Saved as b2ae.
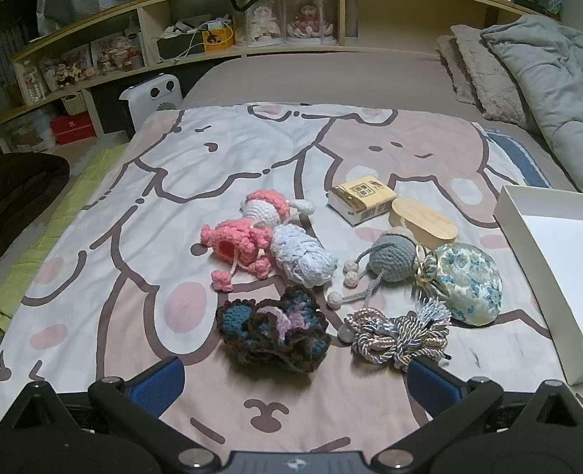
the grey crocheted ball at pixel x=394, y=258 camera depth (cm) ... 31.7
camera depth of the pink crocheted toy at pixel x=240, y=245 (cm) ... 33.2
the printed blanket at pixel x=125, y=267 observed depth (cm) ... 34.9
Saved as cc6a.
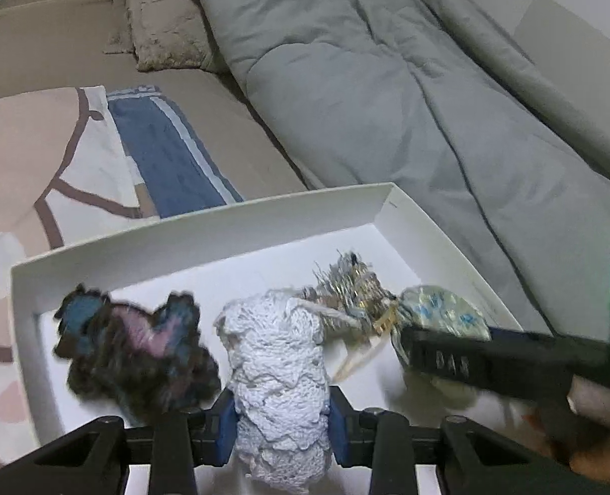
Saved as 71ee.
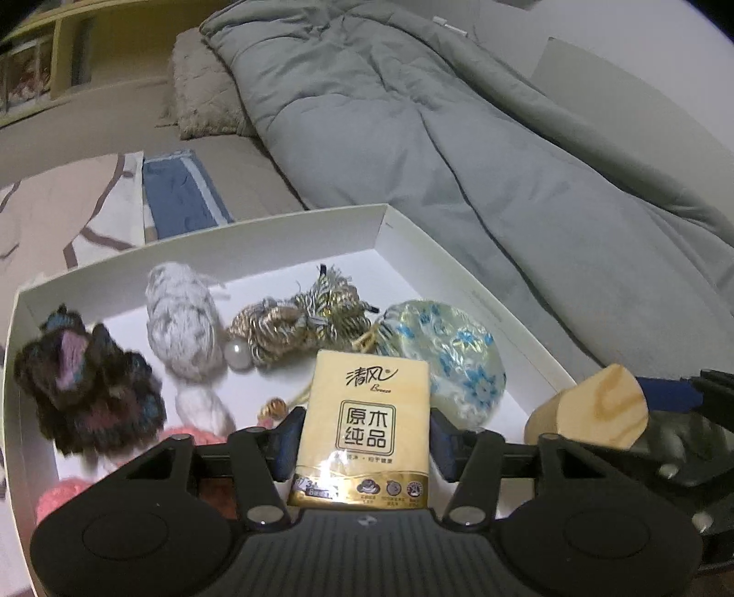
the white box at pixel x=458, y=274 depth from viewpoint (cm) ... 26.0
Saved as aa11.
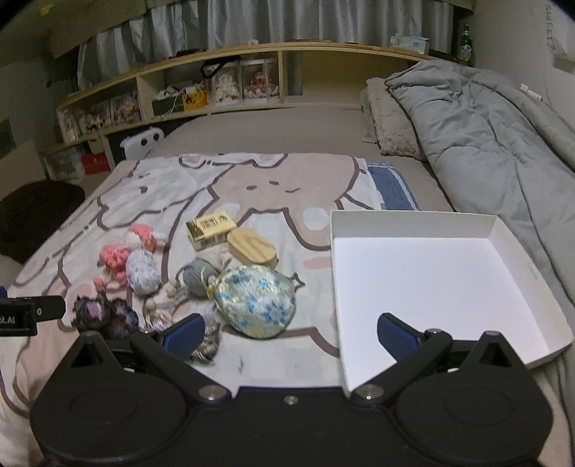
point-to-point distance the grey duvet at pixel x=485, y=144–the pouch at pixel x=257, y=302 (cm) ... 63.9
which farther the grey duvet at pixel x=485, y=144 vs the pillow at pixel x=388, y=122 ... pillow
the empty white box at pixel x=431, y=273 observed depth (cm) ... 35.0
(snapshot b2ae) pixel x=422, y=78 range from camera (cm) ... 88.2
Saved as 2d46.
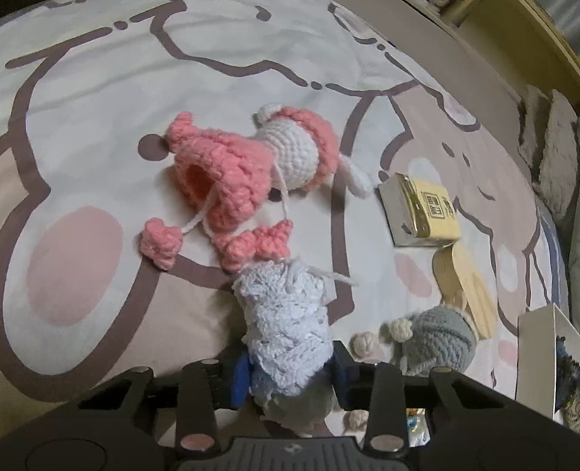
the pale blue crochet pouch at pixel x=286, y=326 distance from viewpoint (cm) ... 12.1
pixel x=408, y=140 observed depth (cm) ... 31.5
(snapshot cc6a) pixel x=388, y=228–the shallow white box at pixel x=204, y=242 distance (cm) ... 18.0
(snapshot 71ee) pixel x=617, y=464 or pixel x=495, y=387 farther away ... pixel x=495, y=387
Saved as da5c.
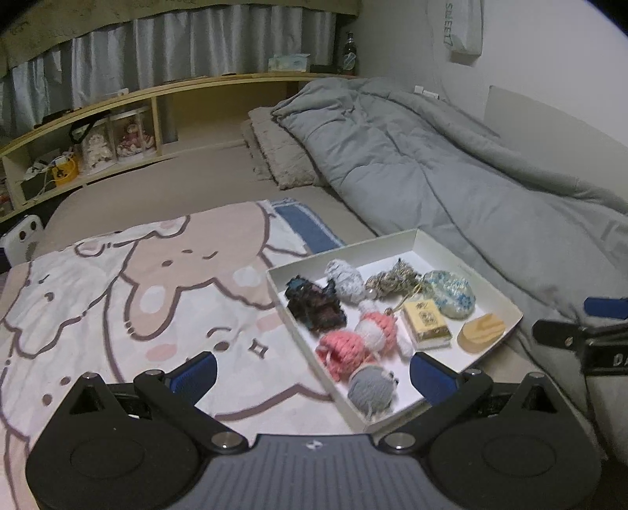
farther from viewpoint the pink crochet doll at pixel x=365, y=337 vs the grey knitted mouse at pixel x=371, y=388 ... pink crochet doll
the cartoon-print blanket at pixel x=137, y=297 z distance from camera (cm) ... 43.2
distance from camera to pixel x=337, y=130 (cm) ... 73.4
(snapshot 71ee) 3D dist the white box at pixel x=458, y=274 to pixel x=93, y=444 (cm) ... 27.2
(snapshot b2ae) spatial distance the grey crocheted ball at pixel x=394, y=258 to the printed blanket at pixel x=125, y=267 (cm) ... 29.0
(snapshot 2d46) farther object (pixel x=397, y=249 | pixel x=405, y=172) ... pixel x=405, y=172
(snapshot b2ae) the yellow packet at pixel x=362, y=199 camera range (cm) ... 40.5
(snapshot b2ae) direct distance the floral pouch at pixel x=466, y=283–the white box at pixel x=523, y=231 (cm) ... 12.5
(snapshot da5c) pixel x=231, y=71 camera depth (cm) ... 105.0
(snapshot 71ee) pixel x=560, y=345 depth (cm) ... 22.6
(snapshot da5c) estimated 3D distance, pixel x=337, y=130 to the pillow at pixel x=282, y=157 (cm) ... 18.7
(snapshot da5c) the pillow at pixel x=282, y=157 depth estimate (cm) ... 81.6
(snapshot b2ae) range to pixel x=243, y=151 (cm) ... 54.6
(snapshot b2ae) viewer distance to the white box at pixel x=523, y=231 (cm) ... 33.4
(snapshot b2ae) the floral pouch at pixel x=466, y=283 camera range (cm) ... 29.5
